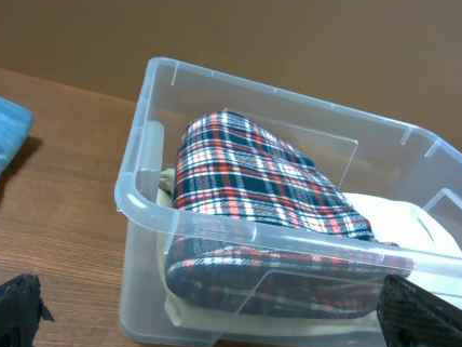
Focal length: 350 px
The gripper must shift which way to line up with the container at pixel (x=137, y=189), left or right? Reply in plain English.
Aligning the TCP with the container at pixel (x=137, y=189) requires a shift to the left.
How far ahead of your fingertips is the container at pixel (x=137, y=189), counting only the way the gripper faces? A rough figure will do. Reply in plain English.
For the fingertips to be even with the container at pixel (x=137, y=189), the arm must advance 8 centimetres.
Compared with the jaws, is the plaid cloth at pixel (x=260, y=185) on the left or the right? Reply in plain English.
From the hand's current position, the plaid cloth at pixel (x=260, y=185) is to the right.
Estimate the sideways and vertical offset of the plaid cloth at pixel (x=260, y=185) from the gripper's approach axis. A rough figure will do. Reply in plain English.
To line the gripper up with the plaid cloth at pixel (x=260, y=185) in its own frame, it should move 4 centimetres to the right and 7 centimetres down.
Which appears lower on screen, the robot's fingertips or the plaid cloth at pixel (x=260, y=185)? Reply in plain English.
The robot's fingertips are lower in the picture.
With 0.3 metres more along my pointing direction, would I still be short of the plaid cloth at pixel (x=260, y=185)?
no
